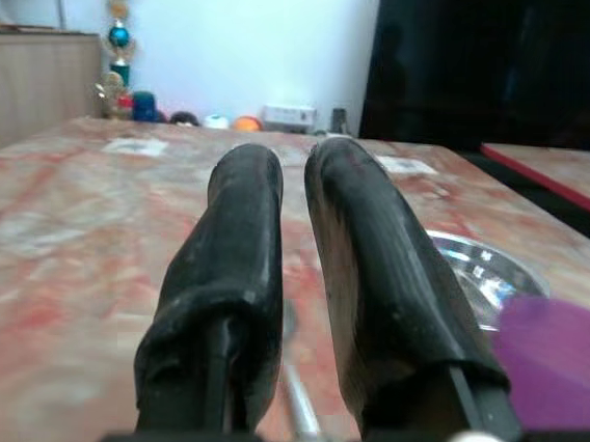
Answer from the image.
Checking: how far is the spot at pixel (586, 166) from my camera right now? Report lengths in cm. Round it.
About 93 cm from the camera.
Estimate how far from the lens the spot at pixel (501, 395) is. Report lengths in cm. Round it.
It's about 7 cm away.
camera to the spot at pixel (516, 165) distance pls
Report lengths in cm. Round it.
About 90 cm from the camera.
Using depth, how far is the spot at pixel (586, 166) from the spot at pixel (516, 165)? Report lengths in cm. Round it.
Looks like 17 cm.
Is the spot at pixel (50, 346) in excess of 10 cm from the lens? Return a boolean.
True
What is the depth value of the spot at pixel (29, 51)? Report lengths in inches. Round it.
It's about 37 in away.
